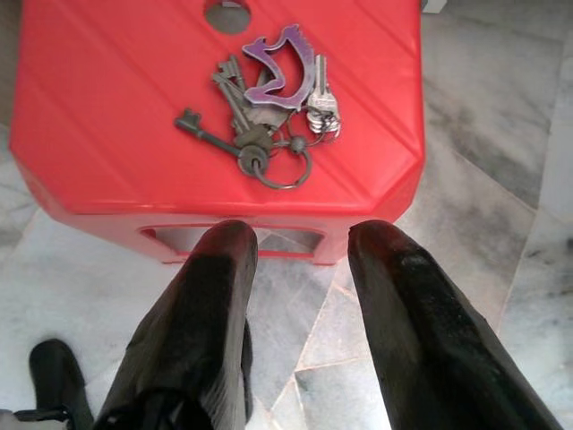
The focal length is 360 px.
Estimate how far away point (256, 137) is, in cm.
21.5
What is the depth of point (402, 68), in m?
0.240
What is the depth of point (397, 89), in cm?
23.8
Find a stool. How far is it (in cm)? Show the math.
Pixel: (110, 69)
Opposite edges: (11, 132), (423, 132)
Size in pixels = 423 - 11 = 412 px
True size ≈ 26.1 cm
Distance from the camera = focal length · true size / size in pixels = 360 · 26.1 / 412 = 22.8 cm
